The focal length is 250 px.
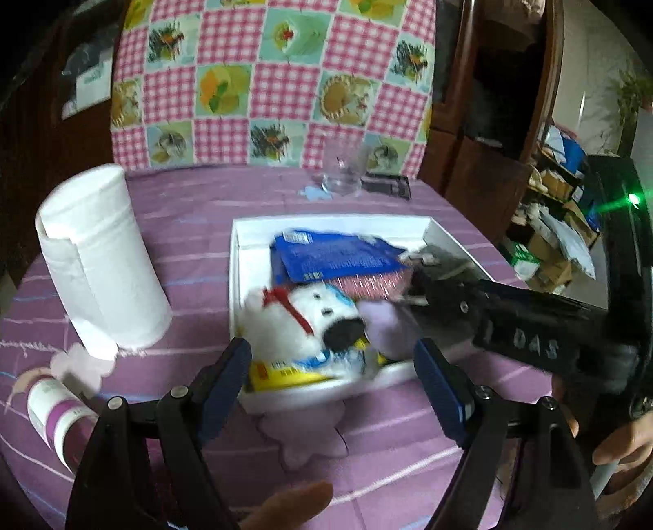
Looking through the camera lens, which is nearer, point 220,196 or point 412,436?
point 412,436

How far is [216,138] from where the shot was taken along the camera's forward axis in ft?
1.43

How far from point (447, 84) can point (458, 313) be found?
0.61 metres

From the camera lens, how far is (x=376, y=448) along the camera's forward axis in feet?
0.47

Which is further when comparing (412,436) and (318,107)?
(318,107)

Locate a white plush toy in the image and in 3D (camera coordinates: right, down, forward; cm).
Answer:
(302,322), at (-1.8, 2.9, 14.8)

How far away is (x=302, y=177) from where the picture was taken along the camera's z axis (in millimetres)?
483

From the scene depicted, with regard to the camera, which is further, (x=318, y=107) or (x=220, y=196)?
(x=318, y=107)

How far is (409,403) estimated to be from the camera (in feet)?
0.56

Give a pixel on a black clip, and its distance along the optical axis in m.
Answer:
(388, 186), 0.467 m

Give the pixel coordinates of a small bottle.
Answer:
(53, 412)

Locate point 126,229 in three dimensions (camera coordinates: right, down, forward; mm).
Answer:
(-138, -30, 124)

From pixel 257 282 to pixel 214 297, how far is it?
4.7 centimetres

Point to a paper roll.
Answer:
(98, 261)

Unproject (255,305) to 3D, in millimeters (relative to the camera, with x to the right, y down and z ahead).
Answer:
(-47, 19, 149)

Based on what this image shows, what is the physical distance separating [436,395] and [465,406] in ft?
0.06

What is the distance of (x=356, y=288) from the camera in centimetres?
19.1

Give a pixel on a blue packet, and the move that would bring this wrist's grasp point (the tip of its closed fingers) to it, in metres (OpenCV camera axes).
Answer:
(339, 257), offset (0.007, -0.049, 0.090)

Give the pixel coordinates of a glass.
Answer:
(343, 171)

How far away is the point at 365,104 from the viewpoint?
1.395 ft

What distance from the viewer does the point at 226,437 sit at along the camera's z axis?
132 millimetres

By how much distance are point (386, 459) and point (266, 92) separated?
1.845 ft

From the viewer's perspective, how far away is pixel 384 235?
32.3 cm
